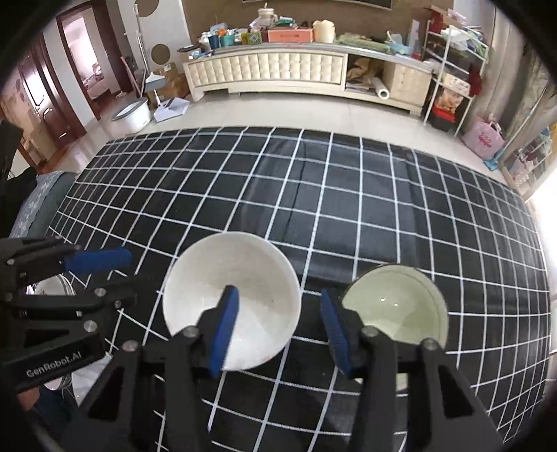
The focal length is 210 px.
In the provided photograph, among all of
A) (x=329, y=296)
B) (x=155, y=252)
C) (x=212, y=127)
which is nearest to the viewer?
(x=329, y=296)

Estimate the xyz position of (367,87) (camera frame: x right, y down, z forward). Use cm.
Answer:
(60.4, -102.7, 111.3)

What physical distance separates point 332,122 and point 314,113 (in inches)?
5.56

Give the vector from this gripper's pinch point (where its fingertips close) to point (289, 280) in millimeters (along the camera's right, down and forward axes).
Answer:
(6, -3, 29)

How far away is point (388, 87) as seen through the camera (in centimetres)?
105.3

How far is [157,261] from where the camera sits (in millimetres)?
232

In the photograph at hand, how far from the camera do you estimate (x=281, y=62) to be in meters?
1.03

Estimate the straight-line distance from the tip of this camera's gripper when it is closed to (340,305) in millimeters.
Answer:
43

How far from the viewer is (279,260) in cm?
16.6

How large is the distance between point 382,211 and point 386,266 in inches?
4.58

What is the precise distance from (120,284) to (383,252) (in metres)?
0.24

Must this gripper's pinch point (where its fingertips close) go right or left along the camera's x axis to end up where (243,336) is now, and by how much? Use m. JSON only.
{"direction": "left", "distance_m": 0.035}

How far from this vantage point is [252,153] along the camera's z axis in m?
0.31

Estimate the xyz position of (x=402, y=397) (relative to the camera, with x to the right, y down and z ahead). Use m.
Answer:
(0.123, 0.162, 0.140)

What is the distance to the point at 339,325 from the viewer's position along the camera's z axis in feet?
0.27

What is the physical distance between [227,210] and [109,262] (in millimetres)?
160

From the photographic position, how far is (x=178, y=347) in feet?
0.21

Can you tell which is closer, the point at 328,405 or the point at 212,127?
the point at 328,405

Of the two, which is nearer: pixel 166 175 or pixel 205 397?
pixel 205 397

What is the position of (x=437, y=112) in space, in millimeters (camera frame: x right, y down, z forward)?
(1069, -845, 959)

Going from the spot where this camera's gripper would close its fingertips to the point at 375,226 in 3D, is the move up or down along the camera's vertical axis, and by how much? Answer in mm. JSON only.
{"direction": "up", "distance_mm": 48}

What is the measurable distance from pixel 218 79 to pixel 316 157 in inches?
56.72

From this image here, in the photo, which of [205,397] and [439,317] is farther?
[205,397]

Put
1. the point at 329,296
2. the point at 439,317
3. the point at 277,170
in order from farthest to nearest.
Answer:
the point at 277,170 > the point at 439,317 > the point at 329,296

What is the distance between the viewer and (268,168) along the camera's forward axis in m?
0.29

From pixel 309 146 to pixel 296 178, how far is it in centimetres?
7.6

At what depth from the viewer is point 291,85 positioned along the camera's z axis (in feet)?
3.86
